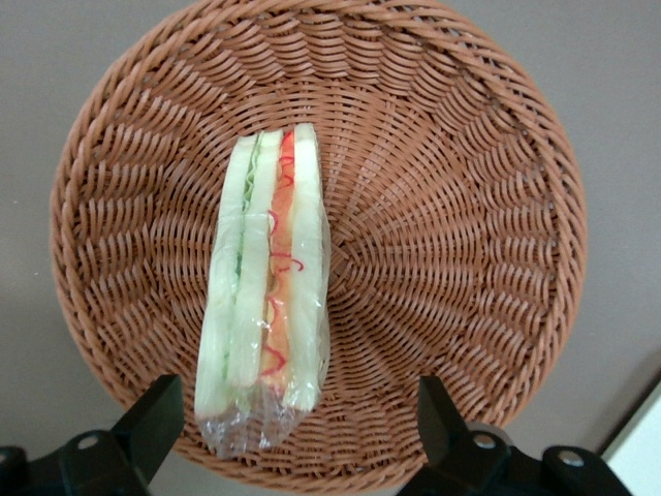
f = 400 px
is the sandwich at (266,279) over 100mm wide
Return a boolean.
False
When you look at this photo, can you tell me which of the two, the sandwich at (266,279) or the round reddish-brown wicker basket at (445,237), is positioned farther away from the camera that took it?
The round reddish-brown wicker basket.
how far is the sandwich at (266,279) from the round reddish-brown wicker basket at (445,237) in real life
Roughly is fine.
129mm.
